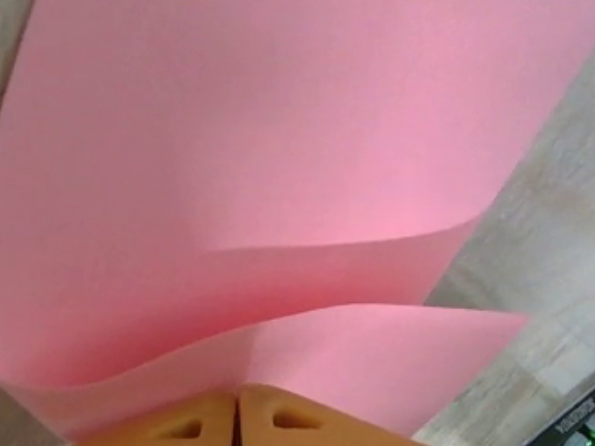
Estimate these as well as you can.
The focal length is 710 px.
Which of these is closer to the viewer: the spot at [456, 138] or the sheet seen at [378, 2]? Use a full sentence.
Measured from the camera, the closer of the spot at [456, 138] and the sheet seen at [378, 2] is the sheet seen at [378, 2].

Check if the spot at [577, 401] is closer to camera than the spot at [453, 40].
No.

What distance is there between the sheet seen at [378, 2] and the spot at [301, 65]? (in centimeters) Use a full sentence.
Taking depth into account, the sheet seen at [378, 2] and the spot at [301, 65] are 1.1 centimetres apart.

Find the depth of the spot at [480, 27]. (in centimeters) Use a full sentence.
The z-distance from the camera to the spot at [480, 27] is 8.9 centimetres.

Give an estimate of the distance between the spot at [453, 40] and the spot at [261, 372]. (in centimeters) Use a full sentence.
The Euclidean distance from the spot at [453, 40] to the spot at [261, 372] measures 4.8 centimetres.

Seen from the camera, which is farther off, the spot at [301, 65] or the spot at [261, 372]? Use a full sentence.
Of the two, the spot at [301, 65] and the spot at [261, 372], the farther is the spot at [261, 372].

